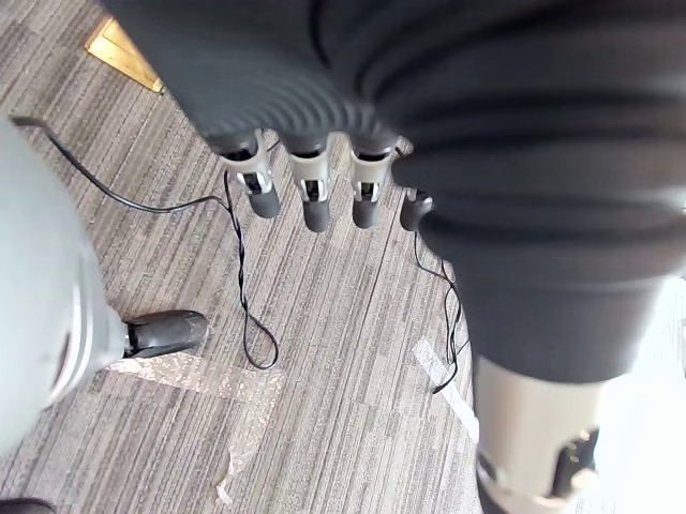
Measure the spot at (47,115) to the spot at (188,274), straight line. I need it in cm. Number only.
33.8
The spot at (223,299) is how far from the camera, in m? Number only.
0.636
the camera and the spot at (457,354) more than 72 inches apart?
nope
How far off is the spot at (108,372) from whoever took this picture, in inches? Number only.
21.1
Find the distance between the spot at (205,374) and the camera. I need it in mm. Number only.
608
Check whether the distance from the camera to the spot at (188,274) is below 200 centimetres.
yep
